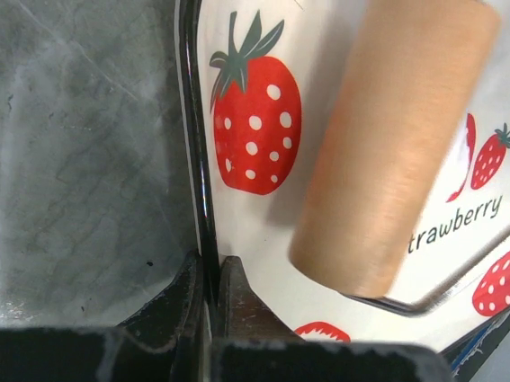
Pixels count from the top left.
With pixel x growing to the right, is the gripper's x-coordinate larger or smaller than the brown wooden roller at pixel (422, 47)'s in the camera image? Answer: smaller
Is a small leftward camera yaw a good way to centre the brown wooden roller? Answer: no
